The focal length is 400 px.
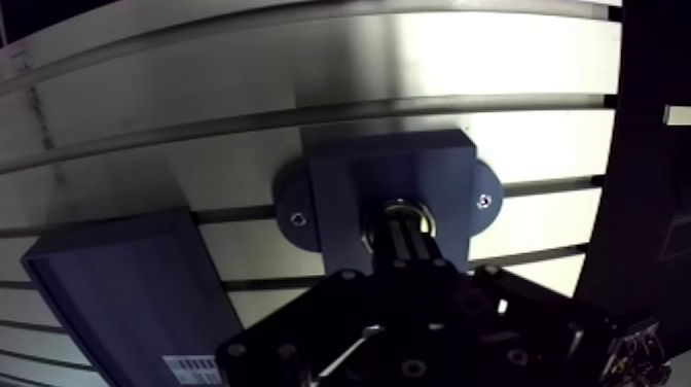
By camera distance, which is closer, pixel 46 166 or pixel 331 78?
pixel 331 78

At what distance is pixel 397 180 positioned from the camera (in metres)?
0.174

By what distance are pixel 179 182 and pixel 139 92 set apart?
0.054 meters

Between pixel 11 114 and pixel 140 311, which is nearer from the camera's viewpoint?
pixel 11 114

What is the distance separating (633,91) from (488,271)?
0.510ft

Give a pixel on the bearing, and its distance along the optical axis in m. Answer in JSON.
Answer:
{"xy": [428, 220], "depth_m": 0.178}

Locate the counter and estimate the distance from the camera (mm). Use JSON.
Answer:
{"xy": [206, 102], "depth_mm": 181}

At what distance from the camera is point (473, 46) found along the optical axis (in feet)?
0.549

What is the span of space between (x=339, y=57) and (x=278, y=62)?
28 mm

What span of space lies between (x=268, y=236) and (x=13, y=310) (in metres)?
0.269

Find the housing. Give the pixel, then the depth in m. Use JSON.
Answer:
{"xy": [351, 185], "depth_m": 0.175}

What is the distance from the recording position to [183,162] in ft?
0.645

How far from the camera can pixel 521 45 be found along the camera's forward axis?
166 millimetres

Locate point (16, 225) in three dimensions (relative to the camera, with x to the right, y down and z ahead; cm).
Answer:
(-22.6, 2.0, 21.7)

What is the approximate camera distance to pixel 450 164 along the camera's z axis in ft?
0.559

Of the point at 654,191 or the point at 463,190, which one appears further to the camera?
the point at 654,191

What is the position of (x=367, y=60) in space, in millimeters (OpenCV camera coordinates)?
(17, -62, 172)

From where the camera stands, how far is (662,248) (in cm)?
140.4

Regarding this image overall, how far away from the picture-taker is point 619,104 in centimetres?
17.6

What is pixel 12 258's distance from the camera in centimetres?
23.3
